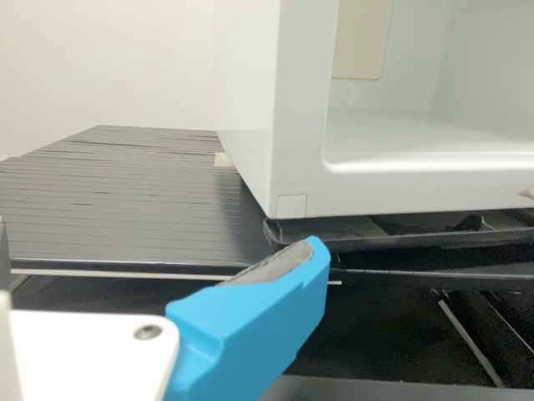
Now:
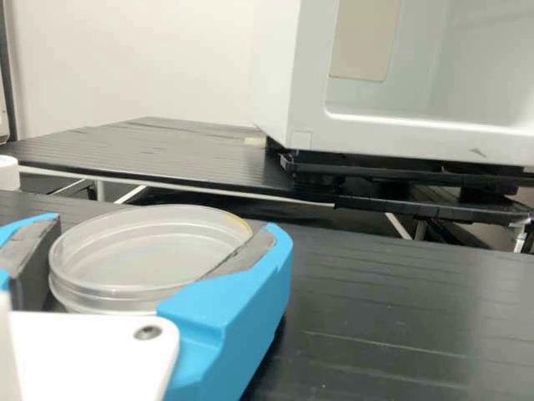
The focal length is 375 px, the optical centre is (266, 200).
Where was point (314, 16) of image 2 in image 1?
[286, 80]
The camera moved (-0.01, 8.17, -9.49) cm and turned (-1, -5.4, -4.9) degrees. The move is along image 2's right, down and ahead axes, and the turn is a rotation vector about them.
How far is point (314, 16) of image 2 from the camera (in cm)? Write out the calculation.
Same point in image 1: (286, 80)
Lens distortion: small
Without the rotation = (286, 80) rotated by (1, 5.4, 4.9) degrees = (333, 75)
Shift in y = 75 − 16 = 59 px
Pixels from centre = 75 − 200 = -125 px
Depth = (focal length × move down − pixels from centre × move ahead) / shift = (375 × 8.17 − (-125) × (-9.49)) / 59 = (3063.75 − 1186.25) / 59 = 1877.5 / 59 = 31.8 cm
